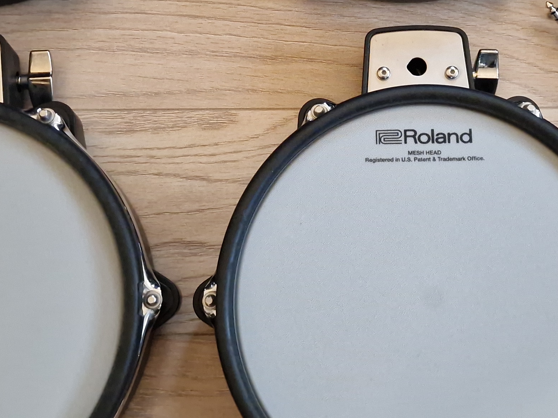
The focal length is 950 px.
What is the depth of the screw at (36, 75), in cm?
65.2
